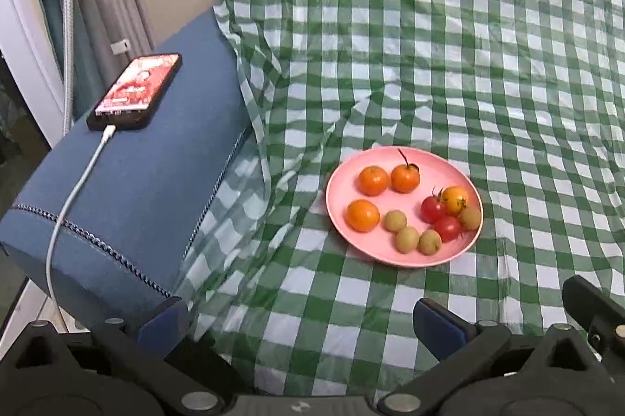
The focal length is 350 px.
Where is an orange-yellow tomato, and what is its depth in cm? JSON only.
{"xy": [362, 214], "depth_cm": 38.9}
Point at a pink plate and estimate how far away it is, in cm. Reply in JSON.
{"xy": [437, 174], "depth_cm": 44.6}
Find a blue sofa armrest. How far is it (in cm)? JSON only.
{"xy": [135, 215], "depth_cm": 28.4}
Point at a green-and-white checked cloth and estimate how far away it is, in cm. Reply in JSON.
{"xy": [514, 44], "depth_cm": 52.6}
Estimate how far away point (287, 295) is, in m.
0.36
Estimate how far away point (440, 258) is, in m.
0.36
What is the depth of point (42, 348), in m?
0.07
